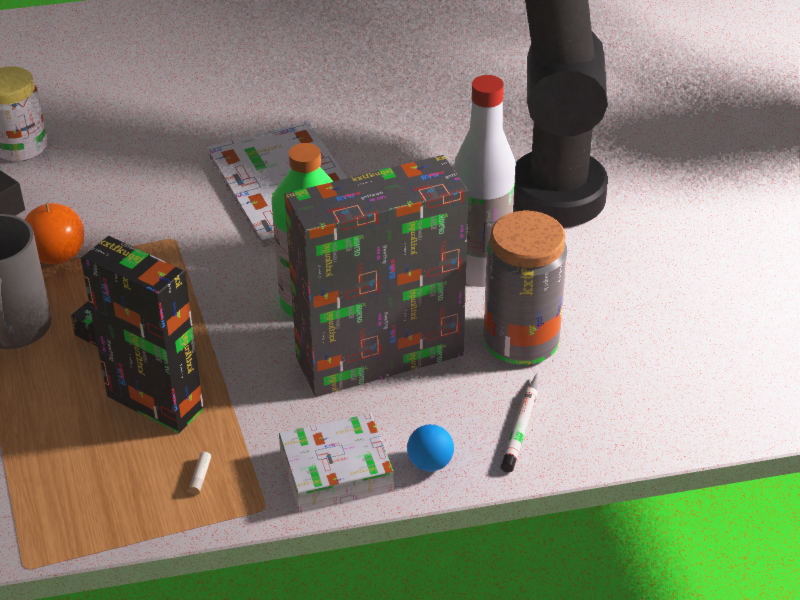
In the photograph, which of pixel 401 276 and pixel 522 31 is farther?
pixel 522 31

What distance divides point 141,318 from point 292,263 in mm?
150

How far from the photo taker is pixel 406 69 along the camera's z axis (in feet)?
6.201

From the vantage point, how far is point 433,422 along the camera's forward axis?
1452 millimetres

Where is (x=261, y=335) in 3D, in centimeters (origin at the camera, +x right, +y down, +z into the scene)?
(-13.8, 3.5, 154.2)

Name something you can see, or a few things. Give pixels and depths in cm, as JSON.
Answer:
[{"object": "battery", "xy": [199, 473], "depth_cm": 139.3}]

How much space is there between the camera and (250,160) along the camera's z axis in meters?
1.739

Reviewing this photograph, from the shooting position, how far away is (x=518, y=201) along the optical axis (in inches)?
65.60

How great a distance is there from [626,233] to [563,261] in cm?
24.0

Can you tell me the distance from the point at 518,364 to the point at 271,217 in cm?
33.6

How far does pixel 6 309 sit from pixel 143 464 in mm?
218

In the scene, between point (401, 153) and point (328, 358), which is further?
point (401, 153)

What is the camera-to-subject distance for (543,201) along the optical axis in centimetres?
164.3

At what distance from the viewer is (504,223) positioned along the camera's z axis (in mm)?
1447

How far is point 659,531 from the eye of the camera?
225.2 cm

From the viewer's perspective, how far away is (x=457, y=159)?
1.515m

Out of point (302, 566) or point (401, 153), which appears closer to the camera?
point (401, 153)

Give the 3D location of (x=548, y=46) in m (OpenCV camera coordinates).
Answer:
(0.148, -0.252, 1.535)
